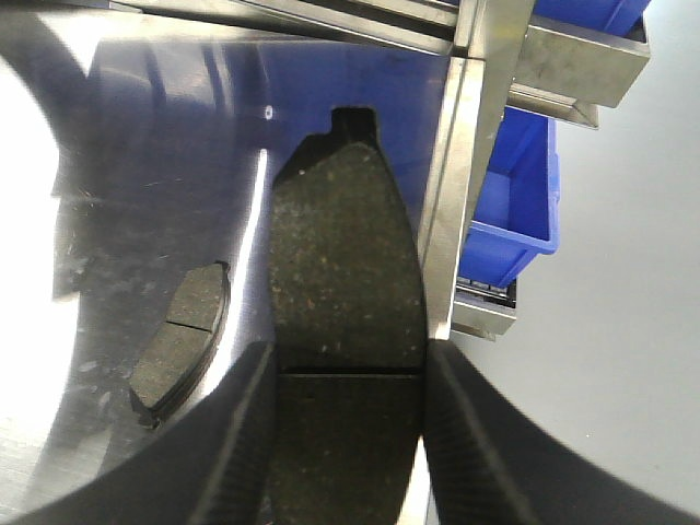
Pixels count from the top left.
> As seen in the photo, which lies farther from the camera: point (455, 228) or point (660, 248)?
point (660, 248)
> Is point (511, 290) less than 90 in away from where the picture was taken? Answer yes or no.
yes
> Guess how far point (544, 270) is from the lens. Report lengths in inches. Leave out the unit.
54.2
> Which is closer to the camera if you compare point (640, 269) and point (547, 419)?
point (547, 419)
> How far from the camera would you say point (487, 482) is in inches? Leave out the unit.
2.8
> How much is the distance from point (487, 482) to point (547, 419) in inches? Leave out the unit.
46.9
